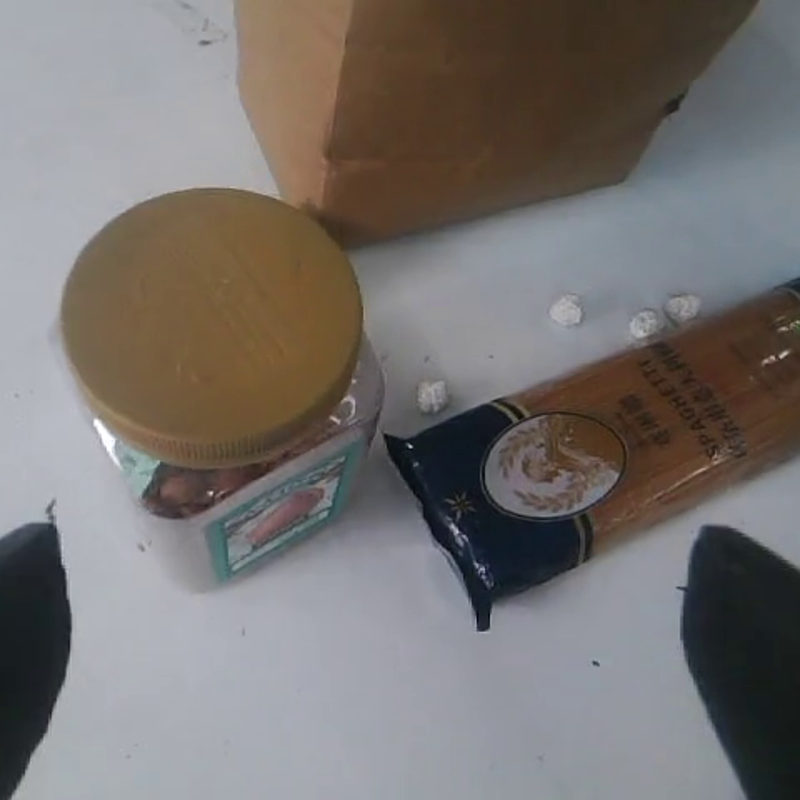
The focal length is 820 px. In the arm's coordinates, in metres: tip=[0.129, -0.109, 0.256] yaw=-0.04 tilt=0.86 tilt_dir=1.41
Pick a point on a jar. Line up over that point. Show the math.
Jar: pixel (215, 375)
Going straight down, the gripper lands at: (288, 731)
Gap right in the image: about -0.034 m
Gap up in the image: about 0.087 m
Image right, in the arm's axes = (cos(yaw), sin(yaw)) = (cos(-0.04), sin(-0.04)) = (0.999, -0.040)
Image up, in the arm's axes = (-sin(yaw), cos(yaw)) = (0.040, 0.999)
Move = gap right * image right + gap up * image up = -0.034 * (0.999, -0.040) + 0.087 * (0.040, 0.999) = (-0.030, 0.088) m
Target = tip + move = (0.129, -0.109) + (-0.030, 0.088) = (0.099, -0.021) m
Distance to move = sqrt((-0.030)^2 + 0.088^2) = 0.093 m
Lined up before moving (within 0.02 m)? 0.093 >= 0.02, so no
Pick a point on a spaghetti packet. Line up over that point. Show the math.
Spaghetti packet: pixel (642, 440)
Going straight down, the gripper lands at: (288, 731)
Gap right in the image: about 0.165 m
Gap up in the image: about 0.130 m
Image right, in the arm's axes = (cos(yaw), sin(yaw)) = (cos(-0.04), sin(-0.04)) = (0.999, -0.040)
Image up, in the arm's axes = (-sin(yaw), cos(yaw)) = (0.040, 0.999)
Move = gap right * image right + gap up * image up = 0.165 * (0.999, -0.040) + 0.130 * (0.040, 0.999) = (0.170, 0.123) m
Target = tip + move = (0.129, -0.109) + (0.170, 0.123) = (0.299, 0.014) m
Distance to move = sqrt(0.170^2 + 0.123^2) = 0.210 m
Lined up before moving (within 0.02 m)? 0.210 >= 0.02, so no
